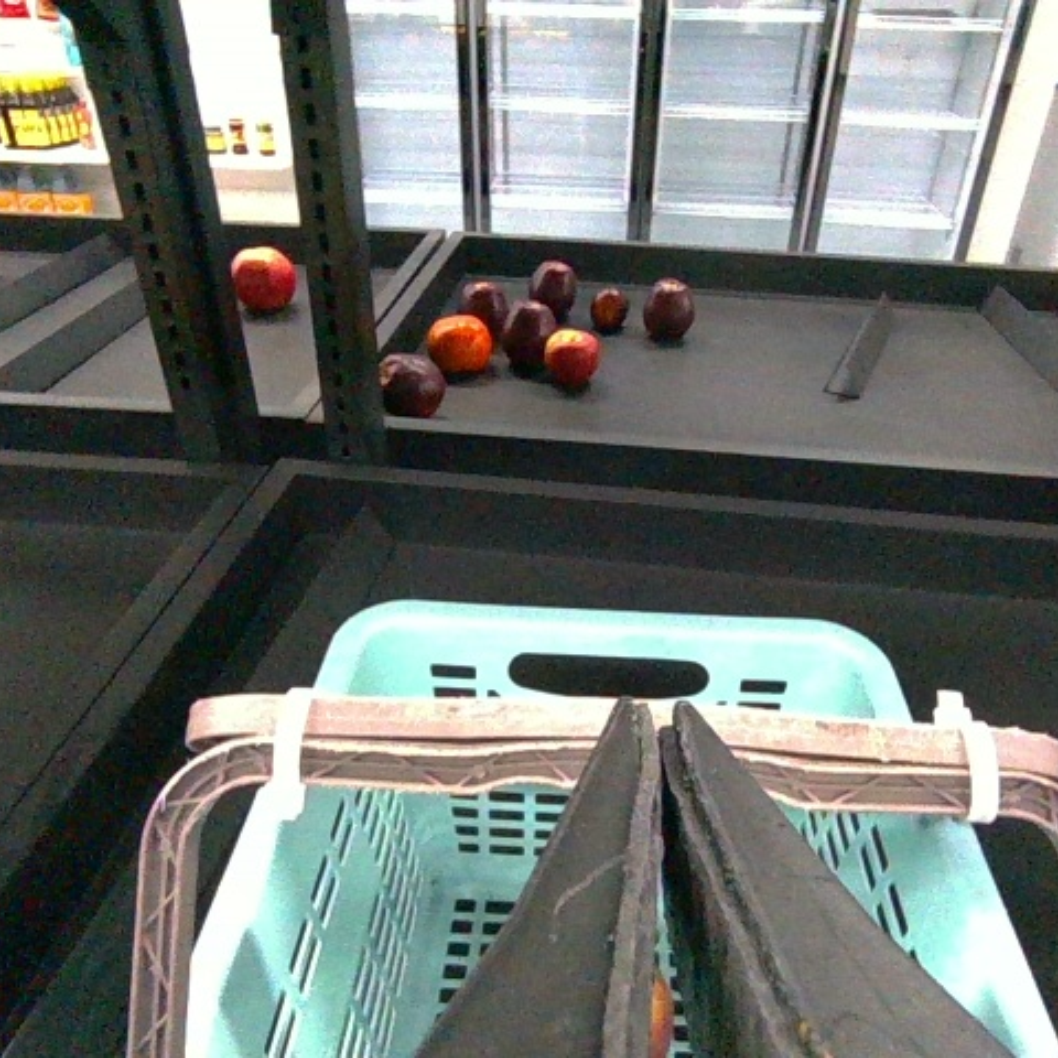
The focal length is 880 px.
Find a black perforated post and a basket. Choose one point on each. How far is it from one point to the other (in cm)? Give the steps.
Black perforated post: pixel (128, 38), depth ≈ 65.4 cm
Basket: pixel (355, 913), depth ≈ 42.6 cm
Gap in the image plane ≈ 60.3 cm
Depth gap = 65.4 − 42.6 = 22.8 cm
Straight-line distance = √(gap in the image plane² + depth gap²) = √(60.3² + 22.8²) = 64.5 cm
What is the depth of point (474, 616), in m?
0.469
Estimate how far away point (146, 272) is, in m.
0.770
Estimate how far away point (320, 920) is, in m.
0.386
